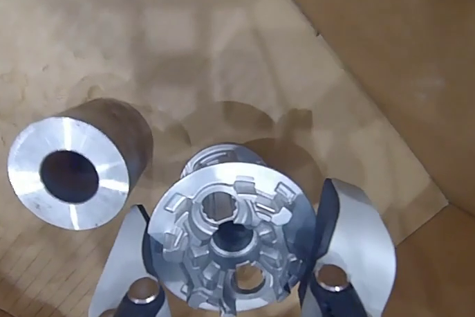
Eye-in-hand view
The toothed metal hub located at <231, 232> width? 5.1 cm
